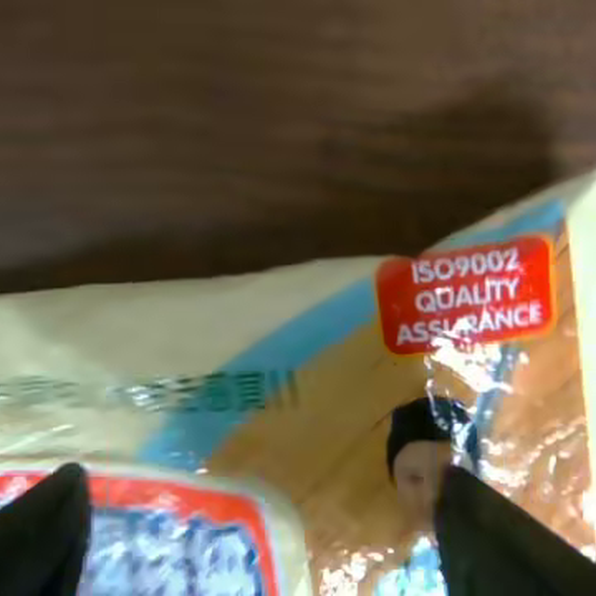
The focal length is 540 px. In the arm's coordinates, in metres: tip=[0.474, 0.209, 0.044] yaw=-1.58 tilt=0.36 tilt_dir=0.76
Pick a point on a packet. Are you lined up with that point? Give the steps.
Packet: pixel (391, 373)
Spot straight below the gripper: (306, 401)
Error right in the image ≈ 0.021 m
Error up in the image ≈ 0.018 m
Image right, in the arm's axes = (cos(yaw), sin(yaw)) = (cos(-1.58), sin(-1.58)) = (-0.009, -1.000)
Image up, in the arm's axes = (-sin(yaw), cos(yaw)) = (1.000, -0.009)
Move = error right × image right + error up × image up = 0.021 × (-0.009, -1.000) + 0.018 × (1.000, -0.009) = (0.018, -0.021) m
New position = tip + move = (0.474, 0.209) + (0.018, -0.021) = (0.492, 0.188) m
Length of the move = √(0.018² + (-0.021)²) = 0.028 m
Lined up (within 0.02 m)? 0.028 ≥ 0.02, so no
